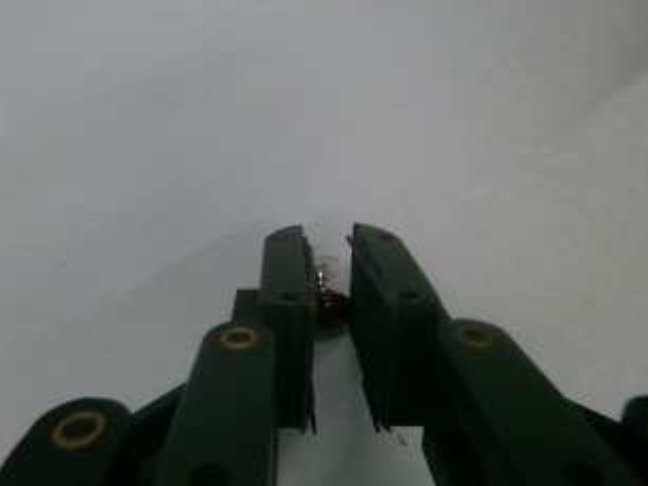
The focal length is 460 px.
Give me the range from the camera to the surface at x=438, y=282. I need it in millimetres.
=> 119 millimetres
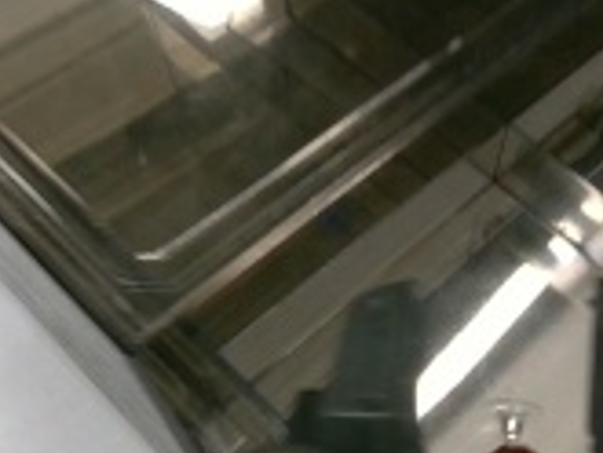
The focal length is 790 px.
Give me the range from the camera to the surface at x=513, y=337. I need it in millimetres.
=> 221 millimetres
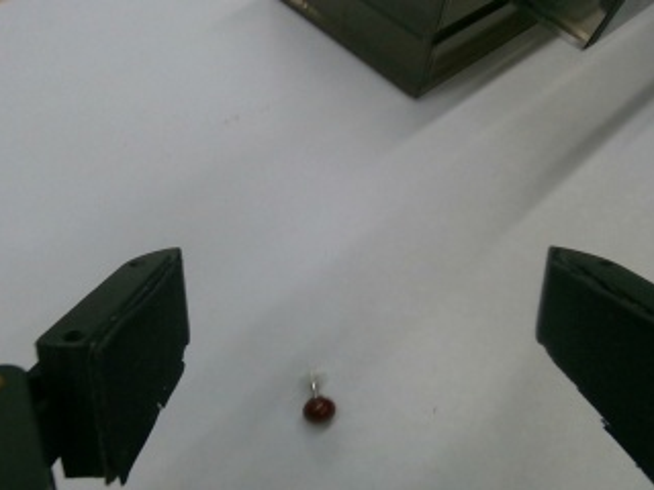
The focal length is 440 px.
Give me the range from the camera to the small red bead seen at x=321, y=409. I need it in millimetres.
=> 152 millimetres
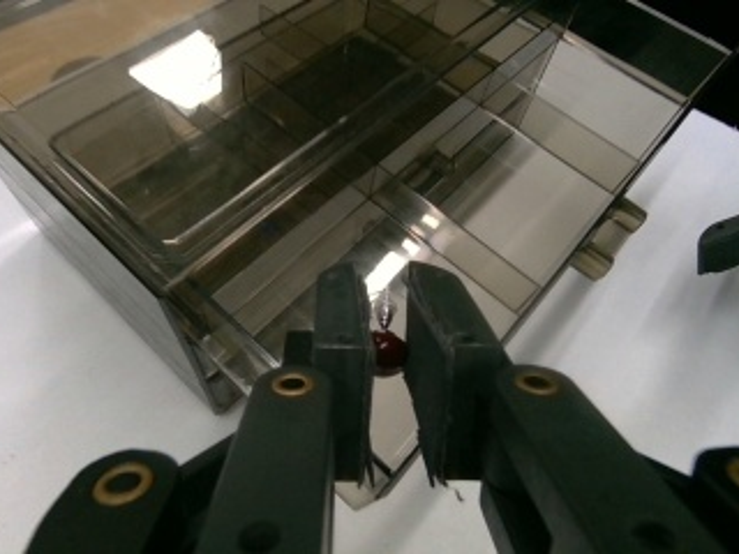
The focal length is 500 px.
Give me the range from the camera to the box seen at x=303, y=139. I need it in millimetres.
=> 148 millimetres
